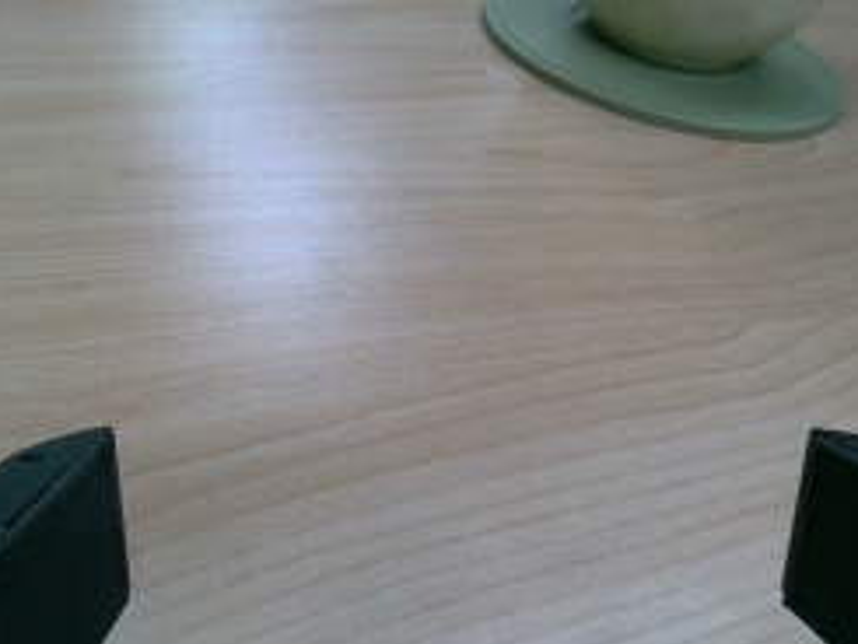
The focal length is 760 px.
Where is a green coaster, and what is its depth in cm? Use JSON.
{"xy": [768, 99], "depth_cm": 30.3}
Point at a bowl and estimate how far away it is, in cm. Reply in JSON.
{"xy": [684, 33], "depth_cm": 29.1}
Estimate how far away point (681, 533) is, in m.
0.155
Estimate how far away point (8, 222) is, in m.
0.189
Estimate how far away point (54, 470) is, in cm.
8.2
